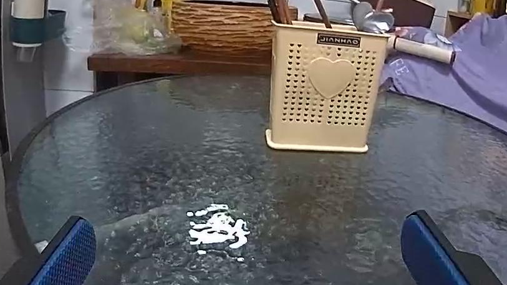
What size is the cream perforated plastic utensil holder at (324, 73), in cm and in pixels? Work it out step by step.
Real size ≈ 15.4 cm
Edges: (322, 150), (330, 29)
Size in the image = √((330 - 322)² + (150 - 29)²) = 121 px
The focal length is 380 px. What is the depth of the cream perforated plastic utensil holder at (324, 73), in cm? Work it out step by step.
Distance from the camera = focal length · real size / size in the image = 380 · 15.4 / 121 = 48.4 cm
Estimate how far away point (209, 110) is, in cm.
61.9
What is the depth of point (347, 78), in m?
0.454
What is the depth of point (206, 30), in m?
1.020
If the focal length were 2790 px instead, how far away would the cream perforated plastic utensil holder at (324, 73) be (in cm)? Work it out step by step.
Distance from the camera = focal length · real size / size in the image = 2790 · 15.4 / 121 = 355.1 cm
